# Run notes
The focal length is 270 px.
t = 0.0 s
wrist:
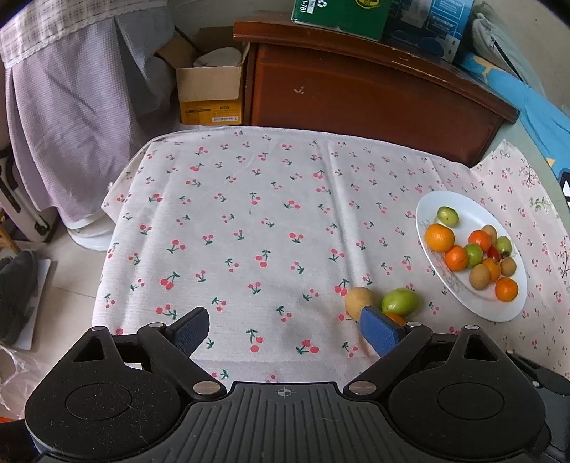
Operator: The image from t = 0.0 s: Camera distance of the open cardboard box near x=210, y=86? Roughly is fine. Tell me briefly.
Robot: It's 42 centimeters away.
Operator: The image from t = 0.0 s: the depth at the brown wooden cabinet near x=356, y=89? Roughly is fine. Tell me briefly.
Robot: Its depth is about 32 centimeters.
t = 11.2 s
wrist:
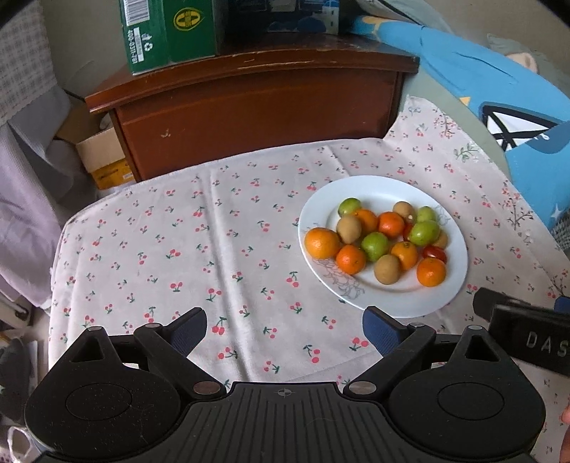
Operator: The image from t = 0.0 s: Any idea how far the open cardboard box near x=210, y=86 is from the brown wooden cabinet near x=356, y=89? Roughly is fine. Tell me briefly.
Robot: Roughly 27 centimeters.
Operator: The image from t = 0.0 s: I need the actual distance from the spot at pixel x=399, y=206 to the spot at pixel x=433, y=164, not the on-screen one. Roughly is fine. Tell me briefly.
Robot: ~16 centimeters
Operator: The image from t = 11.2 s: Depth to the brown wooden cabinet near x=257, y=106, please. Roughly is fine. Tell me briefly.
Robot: About 34 centimeters.
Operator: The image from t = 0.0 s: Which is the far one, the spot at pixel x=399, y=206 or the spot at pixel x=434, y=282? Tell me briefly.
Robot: The spot at pixel x=399, y=206 is the farther one.
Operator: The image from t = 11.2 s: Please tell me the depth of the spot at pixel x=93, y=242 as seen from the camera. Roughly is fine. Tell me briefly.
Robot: The camera is 30 centimeters from the spot at pixel x=93, y=242.
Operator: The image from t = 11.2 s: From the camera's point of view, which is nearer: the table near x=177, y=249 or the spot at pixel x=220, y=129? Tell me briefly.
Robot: The table near x=177, y=249 is in front.
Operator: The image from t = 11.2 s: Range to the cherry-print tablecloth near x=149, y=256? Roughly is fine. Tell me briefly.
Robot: The depth is 29 centimeters.
